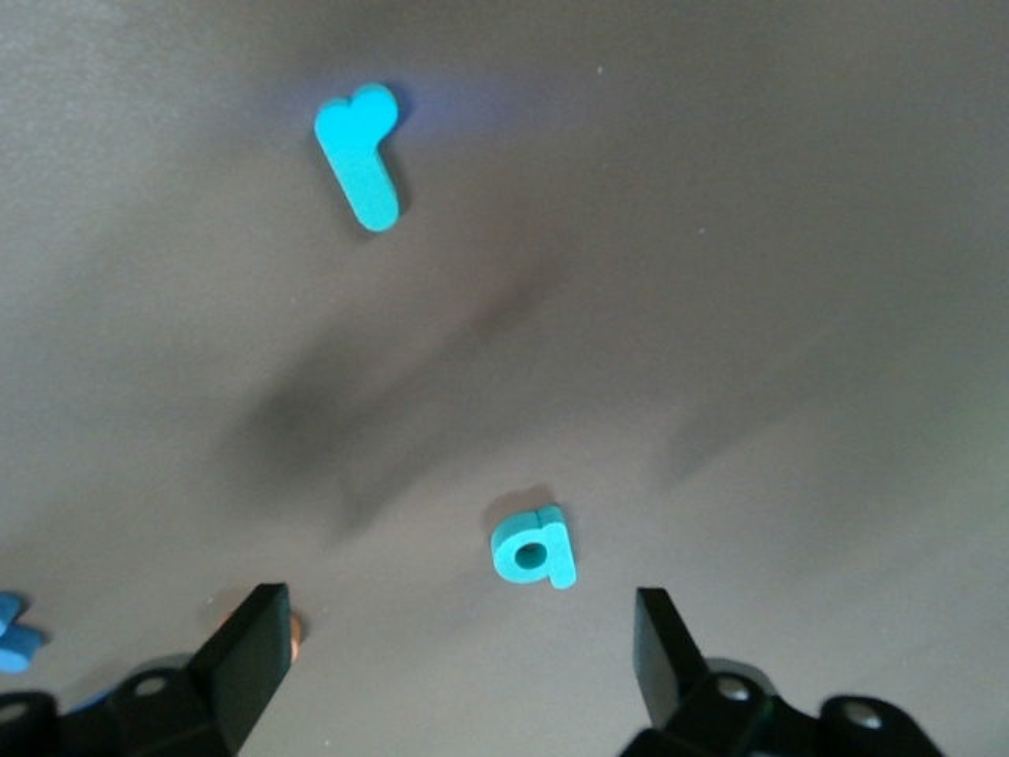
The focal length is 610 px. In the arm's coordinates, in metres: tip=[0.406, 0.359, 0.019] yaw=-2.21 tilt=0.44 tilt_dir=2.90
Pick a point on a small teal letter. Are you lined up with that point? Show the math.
Small teal letter: pixel (530, 543)
Going straight down, the gripper lands at: (455, 529)
Gap right in the picture ≈ 0.023 m
Gap up in the picture ≈ -0.009 m
Picture right, in the arm's axes = (cos(yaw), sin(yaw)) = (cos(-2.21), sin(-2.21)) = (-0.597, -0.803)
Picture up, in the arm's axes = (-sin(yaw), cos(yaw)) = (0.803, -0.597)
Move = gap right · picture right + gap up · picture up = 0.023 · (-0.597, -0.803) + (-0.009) · (0.803, -0.597) = (-0.021, -0.013) m
Goal = tip + move = (0.406, 0.359) + (-0.021, -0.013) = (0.385, 0.346) m
Distance to move = √((-0.021)² + (-0.013)²) = 0.025 m
Lined up (within 0.02 m)? 0.025 ≥ 0.02, so no
